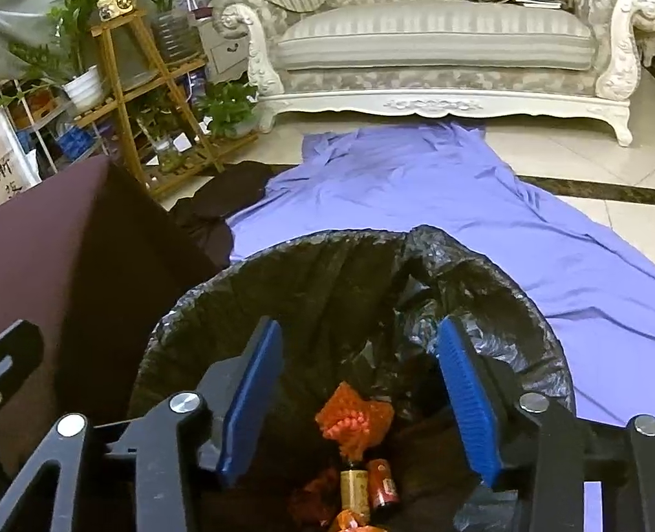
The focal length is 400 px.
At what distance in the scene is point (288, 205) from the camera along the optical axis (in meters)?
1.330

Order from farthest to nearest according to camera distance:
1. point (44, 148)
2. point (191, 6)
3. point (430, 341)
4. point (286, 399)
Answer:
point (191, 6) > point (44, 148) > point (286, 399) > point (430, 341)

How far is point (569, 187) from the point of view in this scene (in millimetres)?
1102

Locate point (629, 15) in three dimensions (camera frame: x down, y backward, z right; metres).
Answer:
(-0.836, -0.860, 1.017)

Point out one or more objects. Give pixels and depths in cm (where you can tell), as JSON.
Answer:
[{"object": "small red bottle", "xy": [383, 481], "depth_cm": 29.4}, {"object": "purple sheet", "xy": [588, 264], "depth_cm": 87.0}, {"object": "black-lined trash bin", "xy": [361, 275], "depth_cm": 31.0}, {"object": "orange mesh wad", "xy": [353, 415]}]

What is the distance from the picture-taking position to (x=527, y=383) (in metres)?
0.201

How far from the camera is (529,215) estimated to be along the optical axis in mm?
1043

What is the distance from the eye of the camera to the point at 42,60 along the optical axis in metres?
1.028

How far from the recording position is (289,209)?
1.307 meters

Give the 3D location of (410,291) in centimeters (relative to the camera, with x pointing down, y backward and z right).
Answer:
(1.9, -28.6, 6.0)

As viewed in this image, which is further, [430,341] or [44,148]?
[44,148]

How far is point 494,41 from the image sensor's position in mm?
1128

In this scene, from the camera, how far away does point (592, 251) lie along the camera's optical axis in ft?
2.928

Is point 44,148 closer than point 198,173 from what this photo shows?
Yes

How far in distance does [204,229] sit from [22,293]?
44.62 inches

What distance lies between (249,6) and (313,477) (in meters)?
1.682

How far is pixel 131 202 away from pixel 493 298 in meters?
0.343

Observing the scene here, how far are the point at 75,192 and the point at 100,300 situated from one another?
0.500 ft
